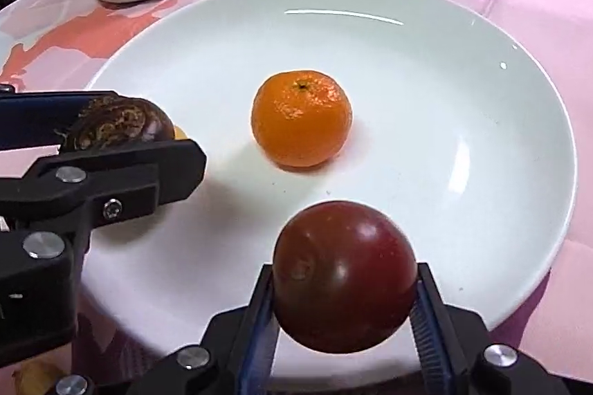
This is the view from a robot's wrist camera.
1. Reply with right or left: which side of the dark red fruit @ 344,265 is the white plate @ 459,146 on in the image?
right
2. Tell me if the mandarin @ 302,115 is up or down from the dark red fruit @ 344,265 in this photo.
up
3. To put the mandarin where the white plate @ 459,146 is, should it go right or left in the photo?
right
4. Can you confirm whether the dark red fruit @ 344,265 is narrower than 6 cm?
yes
